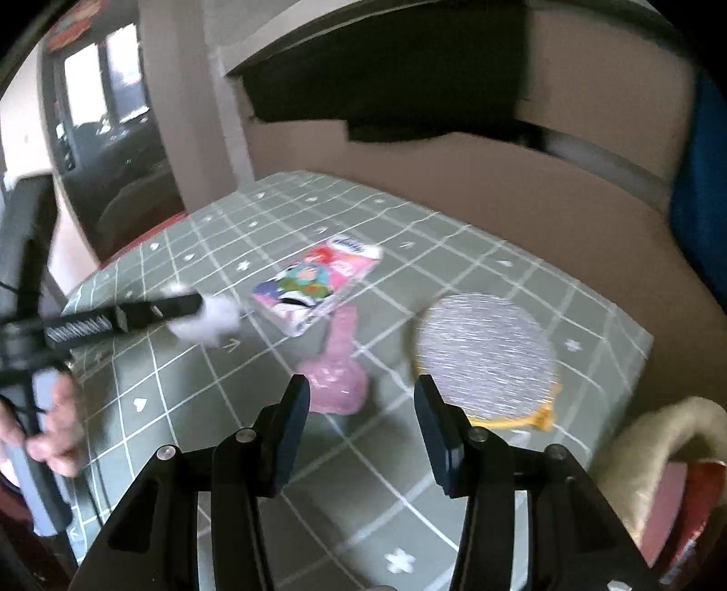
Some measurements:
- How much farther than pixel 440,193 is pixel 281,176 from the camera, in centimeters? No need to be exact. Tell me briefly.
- Close to 16 cm.
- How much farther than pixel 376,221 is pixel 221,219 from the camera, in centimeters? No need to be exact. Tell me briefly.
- Close to 5 cm.
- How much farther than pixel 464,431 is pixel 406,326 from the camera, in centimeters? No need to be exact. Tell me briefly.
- Close to 13 cm.
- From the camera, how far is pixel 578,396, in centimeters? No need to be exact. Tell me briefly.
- Estimated at 15 cm.
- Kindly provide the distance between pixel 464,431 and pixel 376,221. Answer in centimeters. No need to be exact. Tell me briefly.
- The distance is about 29 cm.
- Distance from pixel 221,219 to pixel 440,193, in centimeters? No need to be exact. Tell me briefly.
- About 32 cm, straight-line.
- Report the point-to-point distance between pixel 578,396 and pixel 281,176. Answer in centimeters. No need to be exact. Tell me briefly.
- Straight line: 56 cm.
